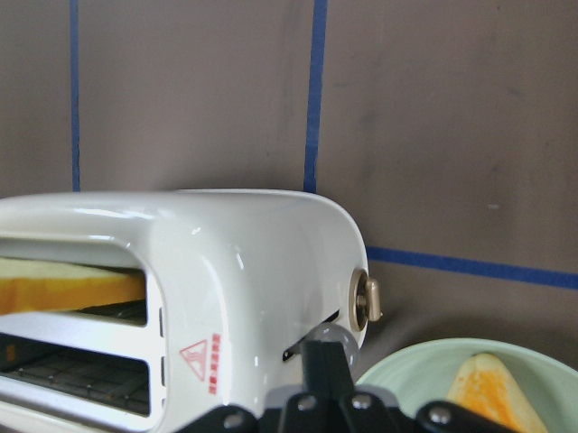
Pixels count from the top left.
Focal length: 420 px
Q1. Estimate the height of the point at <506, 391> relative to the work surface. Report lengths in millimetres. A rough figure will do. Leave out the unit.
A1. 29

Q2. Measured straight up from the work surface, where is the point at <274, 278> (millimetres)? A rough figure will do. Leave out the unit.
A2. 148

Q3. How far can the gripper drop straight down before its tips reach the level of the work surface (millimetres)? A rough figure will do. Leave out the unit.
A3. 154

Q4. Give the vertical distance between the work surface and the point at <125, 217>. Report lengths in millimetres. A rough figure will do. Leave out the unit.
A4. 160

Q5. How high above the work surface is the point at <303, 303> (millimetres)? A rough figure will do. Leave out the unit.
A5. 133

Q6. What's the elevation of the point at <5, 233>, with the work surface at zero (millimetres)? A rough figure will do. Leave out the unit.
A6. 164

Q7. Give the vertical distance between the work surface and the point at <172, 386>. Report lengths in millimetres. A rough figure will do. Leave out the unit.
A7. 165

